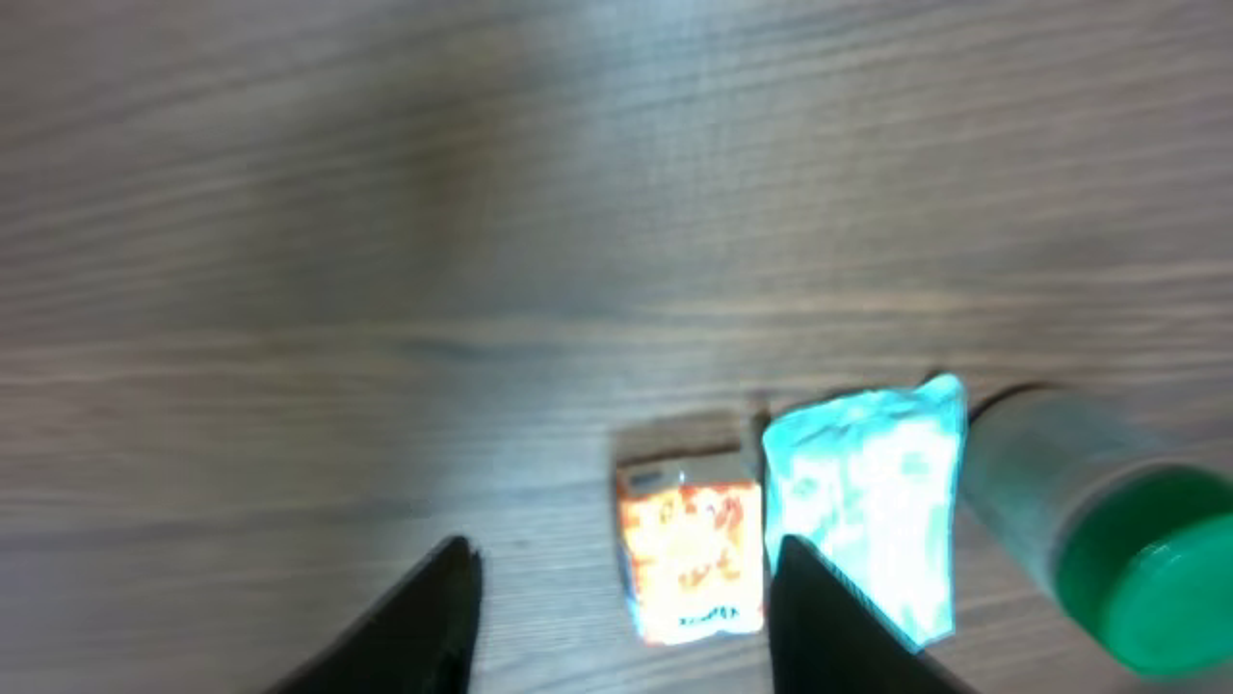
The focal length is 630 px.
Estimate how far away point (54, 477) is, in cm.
21.9
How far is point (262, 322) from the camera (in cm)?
20.6
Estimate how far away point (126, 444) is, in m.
0.217
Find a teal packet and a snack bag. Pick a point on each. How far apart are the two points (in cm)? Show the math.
Teal packet: pixel (867, 446), depth ≈ 23.4 cm
Snack bag: pixel (686, 498), depth ≈ 22.6 cm
Difference across the image ≈ 7.1 cm
Depth difference = 23.4 − 22.6 = 0.8 cm
Straight-line distance = √(difference across the image² + depth difference²) = √(7.1² + 0.8²) = 7.1 cm
